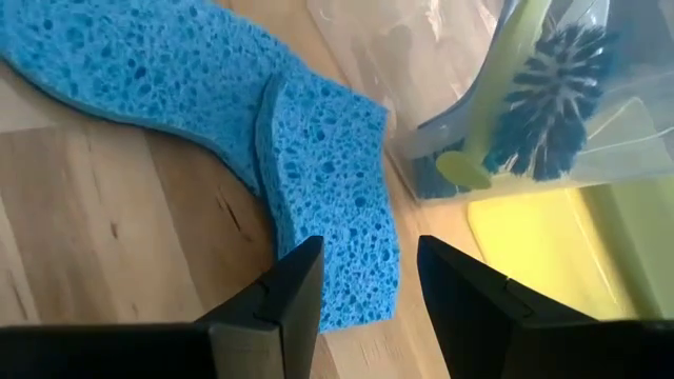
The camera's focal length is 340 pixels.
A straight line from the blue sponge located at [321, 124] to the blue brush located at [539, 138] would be 9.5 cm long.
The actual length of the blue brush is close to 6.3 cm.
